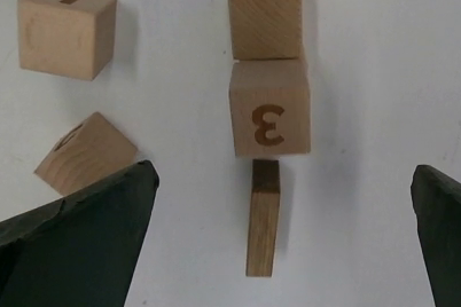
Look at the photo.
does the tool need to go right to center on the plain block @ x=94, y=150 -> No
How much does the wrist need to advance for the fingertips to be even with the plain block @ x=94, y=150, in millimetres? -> 40
